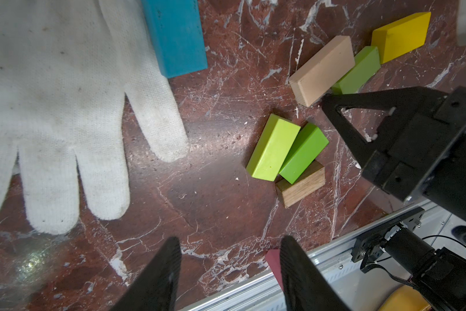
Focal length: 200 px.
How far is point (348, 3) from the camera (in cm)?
17.3
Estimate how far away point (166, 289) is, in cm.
7.8
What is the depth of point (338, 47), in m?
0.169
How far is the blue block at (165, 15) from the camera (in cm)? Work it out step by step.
Actual size ≈ 3.2 cm
Edges: (146, 21), (198, 7)
Size in pixels = √((198 − 146)² + (21 − 7)²) = 54 px
Distance = focal length × actual size ÷ size in pixels = 200 × 3.2 ÷ 54 = 11.9 cm
